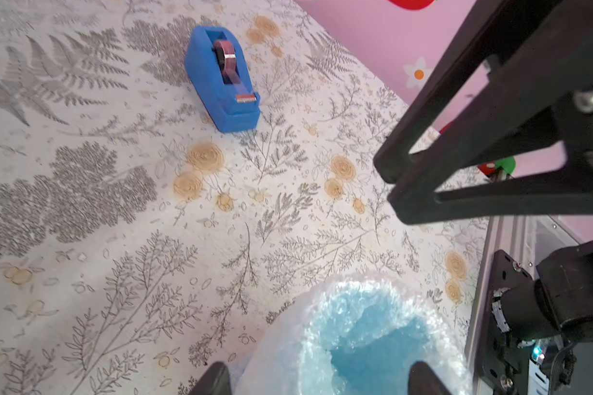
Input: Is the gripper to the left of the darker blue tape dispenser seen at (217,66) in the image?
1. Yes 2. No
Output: 2. No
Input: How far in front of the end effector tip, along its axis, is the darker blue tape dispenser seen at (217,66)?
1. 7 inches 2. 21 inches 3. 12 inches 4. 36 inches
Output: 3. 12 inches
